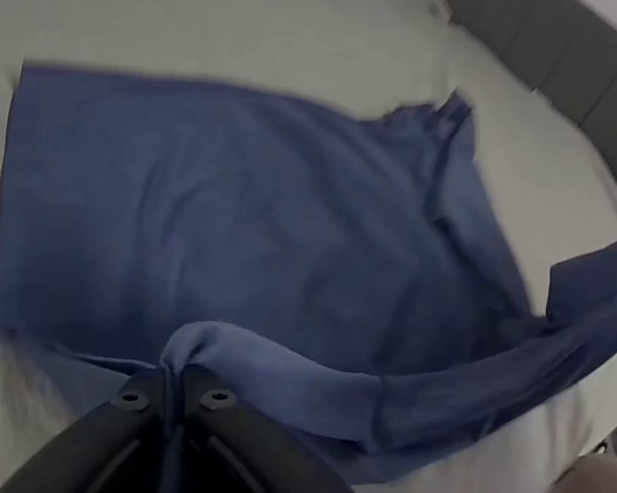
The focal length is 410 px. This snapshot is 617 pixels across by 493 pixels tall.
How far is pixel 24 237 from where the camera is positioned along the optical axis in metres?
0.228

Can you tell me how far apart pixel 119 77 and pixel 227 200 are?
0.587ft

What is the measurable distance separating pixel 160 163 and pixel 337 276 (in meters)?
0.172

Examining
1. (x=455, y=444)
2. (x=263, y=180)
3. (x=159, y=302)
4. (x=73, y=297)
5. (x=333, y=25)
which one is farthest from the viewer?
(x=333, y=25)

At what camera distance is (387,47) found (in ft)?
2.360

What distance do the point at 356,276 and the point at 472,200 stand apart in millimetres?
217

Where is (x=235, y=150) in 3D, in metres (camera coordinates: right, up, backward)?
(-0.065, 0.088, -0.370)

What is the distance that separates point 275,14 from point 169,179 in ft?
1.498

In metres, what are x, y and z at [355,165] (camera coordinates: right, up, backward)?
(0.052, 0.084, -0.442)

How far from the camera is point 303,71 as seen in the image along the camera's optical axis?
1.716 ft

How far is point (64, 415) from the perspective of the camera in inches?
7.37

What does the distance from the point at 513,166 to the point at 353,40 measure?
1.131 ft

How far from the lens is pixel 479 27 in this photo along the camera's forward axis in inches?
42.92

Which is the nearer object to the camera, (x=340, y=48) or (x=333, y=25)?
(x=340, y=48)

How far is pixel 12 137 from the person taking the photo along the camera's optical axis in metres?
0.261

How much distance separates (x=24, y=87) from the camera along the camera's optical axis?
29.3 centimetres

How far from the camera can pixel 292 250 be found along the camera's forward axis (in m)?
0.335

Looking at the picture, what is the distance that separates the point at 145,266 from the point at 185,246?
0.116 feet

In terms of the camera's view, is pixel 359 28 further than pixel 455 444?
Yes

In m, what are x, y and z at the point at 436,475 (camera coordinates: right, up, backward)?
(0.107, -0.169, -0.281)

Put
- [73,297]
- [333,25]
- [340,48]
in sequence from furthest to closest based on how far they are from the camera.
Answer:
[333,25]
[340,48]
[73,297]

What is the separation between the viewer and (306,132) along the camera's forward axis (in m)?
0.436

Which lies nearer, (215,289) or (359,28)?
(215,289)
